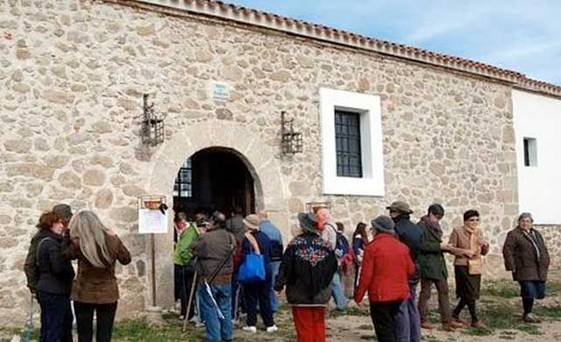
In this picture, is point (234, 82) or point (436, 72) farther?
point (436, 72)

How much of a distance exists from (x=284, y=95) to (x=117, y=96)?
2878 millimetres

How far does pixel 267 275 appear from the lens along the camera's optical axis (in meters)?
8.45

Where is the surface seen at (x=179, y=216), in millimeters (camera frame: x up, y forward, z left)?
(-667, 10070, 1497)

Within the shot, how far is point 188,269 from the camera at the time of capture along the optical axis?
8992mm

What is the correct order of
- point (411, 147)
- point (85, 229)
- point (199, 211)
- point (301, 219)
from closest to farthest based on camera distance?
point (85, 229)
point (301, 219)
point (199, 211)
point (411, 147)

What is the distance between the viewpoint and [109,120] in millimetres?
9203

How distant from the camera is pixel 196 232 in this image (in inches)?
347

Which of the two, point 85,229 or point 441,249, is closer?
point 85,229

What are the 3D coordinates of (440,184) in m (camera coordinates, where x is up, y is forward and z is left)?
(-0.26, 13.15, -3.09)

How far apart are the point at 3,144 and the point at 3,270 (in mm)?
1542

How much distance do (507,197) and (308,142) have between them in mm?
5506

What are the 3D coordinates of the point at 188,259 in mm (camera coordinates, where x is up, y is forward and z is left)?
(-1149, 8883, 1206)

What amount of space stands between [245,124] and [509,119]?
690 centimetres

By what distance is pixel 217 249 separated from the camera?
7.60 m

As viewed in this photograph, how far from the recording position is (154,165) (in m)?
9.55

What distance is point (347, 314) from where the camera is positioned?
9.90 m

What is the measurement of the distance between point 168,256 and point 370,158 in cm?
431

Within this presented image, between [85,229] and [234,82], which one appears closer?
[85,229]

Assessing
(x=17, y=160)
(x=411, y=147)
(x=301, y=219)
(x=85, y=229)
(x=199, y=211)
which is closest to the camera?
(x=85, y=229)

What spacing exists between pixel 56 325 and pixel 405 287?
3.07 metres

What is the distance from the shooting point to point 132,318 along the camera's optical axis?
358 inches

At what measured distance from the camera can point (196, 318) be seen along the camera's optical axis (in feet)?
28.7
